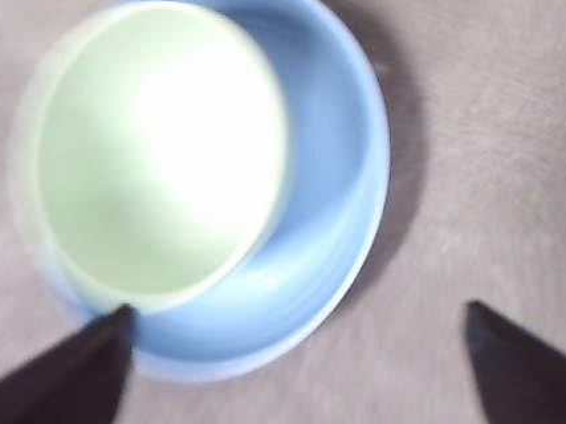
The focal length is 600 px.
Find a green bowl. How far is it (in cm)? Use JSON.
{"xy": [151, 167], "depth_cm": 30.8}
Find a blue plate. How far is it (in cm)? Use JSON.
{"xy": [255, 316], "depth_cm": 28.1}
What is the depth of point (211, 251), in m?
0.261
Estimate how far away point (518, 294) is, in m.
0.245
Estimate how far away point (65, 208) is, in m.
0.289
